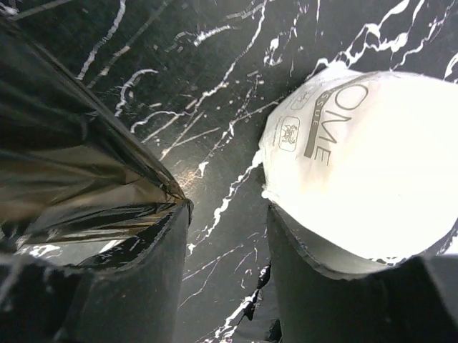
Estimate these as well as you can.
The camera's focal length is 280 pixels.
Q: How far must the end effector move forward until its tips are level with the black trash bag at x=80, y=181?
A: 1.2in
Q: How far across, left or right, is the black trash bag at x=80, y=181 from the jaws?
A: 3.7in to the left
